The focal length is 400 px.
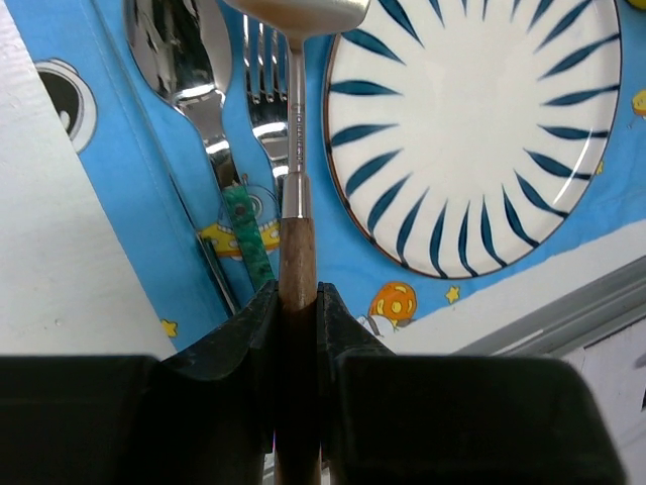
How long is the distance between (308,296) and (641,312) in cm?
39.0

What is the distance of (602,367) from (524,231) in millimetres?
193

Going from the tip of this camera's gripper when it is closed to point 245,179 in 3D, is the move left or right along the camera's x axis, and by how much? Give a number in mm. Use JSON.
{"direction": "left", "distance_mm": 30}

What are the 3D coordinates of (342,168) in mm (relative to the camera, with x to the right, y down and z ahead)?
(15, -42, 211)

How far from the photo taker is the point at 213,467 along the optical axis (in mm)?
61

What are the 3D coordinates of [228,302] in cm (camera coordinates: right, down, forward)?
(-4.6, 3.0, 20.9)

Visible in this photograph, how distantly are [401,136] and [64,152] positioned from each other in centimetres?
16.8

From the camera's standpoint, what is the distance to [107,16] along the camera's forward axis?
6.49 inches

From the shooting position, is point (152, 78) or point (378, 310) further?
point (378, 310)

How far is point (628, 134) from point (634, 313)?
0.564ft

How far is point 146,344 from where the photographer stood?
8.37 inches

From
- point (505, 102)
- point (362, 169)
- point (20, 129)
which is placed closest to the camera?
point (20, 129)

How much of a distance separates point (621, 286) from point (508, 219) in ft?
0.554

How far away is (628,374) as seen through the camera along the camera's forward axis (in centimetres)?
37.9

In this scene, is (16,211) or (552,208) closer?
(16,211)

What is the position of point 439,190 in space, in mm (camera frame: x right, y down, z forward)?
(75, -34, 240)

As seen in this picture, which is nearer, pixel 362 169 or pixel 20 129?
pixel 20 129

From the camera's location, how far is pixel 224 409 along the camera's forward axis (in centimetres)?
5.6

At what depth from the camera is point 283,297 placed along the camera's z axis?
120mm

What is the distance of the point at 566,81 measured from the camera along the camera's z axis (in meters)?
0.248

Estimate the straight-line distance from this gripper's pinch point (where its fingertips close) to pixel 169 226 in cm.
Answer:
8.7

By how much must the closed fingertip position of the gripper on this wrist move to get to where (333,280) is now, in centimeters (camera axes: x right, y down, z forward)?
(1.6, 0.4, 9.0)

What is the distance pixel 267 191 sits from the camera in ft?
0.681

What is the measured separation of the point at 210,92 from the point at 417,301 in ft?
0.593

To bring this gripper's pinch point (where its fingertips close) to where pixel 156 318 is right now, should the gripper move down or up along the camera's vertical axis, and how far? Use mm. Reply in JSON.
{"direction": "down", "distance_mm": 22}

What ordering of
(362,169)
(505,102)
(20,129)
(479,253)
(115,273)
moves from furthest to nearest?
(479,253) > (505,102) > (362,169) > (115,273) > (20,129)

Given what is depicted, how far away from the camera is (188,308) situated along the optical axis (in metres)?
0.214
